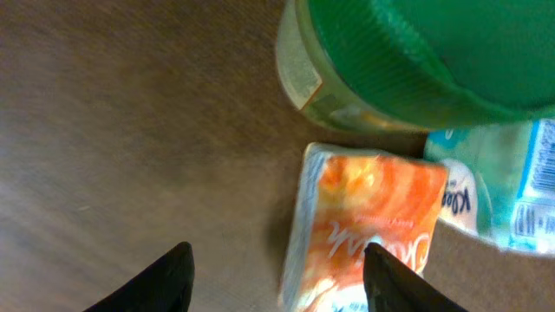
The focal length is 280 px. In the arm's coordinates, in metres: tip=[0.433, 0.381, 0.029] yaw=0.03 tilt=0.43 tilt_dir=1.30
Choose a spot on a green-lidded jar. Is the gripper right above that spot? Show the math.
Green-lidded jar: pixel (380, 70)
Spot straight below the gripper: (265, 230)
Offset right in the image ~ 0.013 m
Offset up in the image ~ 0.051 m
Image right, in the arm's axes = (cos(yaw), sin(yaw)) = (cos(0.03), sin(0.03)) = (1.000, 0.030)
Image up, in the arm's axes = (-sin(yaw), cos(yaw)) = (-0.030, 1.000)
Move = offset right * image right + offset up * image up = 0.013 * (1.000, 0.030) + 0.051 * (-0.030, 1.000) = (0.011, 0.051) m
Goal = tip + move = (0.433, 0.381) + (0.011, 0.051) = (0.444, 0.432) m
Length of the move = sqrt(0.011**2 + 0.051**2) = 0.052 m
Lined up (within 0.02 m)? 0.052 >= 0.02, so no
